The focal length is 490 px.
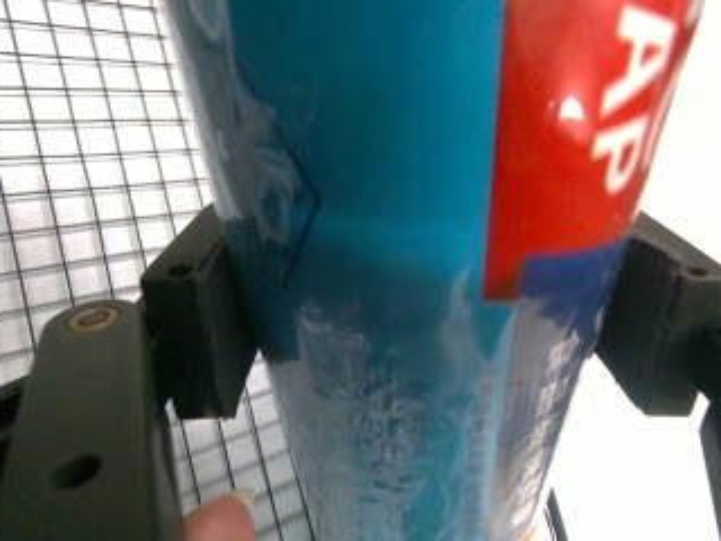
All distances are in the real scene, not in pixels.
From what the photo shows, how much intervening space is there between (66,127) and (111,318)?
0.483 ft

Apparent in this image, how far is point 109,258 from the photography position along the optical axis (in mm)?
184

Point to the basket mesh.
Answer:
(37,170)

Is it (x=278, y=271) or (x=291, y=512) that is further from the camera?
(x=291, y=512)

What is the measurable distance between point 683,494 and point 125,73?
0.418 meters

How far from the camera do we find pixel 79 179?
18.8 centimetres

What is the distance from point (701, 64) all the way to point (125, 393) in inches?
23.38

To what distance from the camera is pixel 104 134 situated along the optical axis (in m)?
0.196

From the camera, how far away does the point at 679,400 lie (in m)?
0.082

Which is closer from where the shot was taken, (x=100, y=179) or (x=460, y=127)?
(x=460, y=127)

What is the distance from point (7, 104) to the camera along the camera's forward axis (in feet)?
0.596

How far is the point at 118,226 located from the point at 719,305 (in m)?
0.189

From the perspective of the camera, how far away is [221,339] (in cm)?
8.3

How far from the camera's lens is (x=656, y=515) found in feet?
1.007

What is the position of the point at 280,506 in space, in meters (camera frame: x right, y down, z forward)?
(-0.031, 0.091, 0.190)

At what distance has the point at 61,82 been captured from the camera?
0.630 ft

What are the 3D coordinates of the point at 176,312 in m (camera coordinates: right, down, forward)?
(-0.029, 0.007, 0.078)

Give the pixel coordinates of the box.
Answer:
[408,260]
